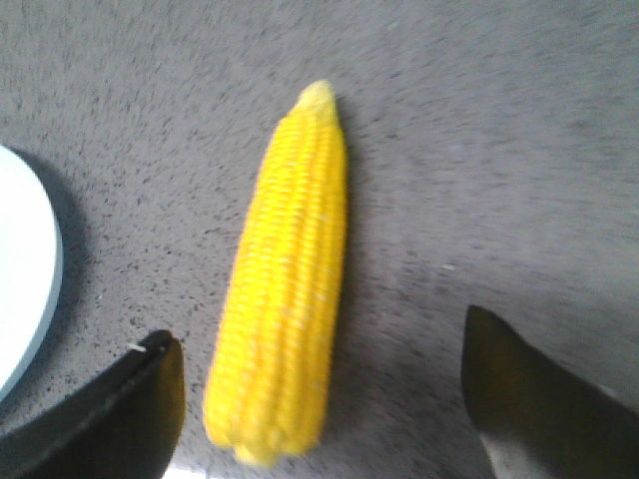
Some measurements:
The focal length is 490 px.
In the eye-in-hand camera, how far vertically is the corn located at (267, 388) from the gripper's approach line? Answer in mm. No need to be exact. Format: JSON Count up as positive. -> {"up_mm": -50}
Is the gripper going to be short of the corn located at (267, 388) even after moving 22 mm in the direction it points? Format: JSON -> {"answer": true}
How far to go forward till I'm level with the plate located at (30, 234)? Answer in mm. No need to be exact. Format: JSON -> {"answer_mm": 149}
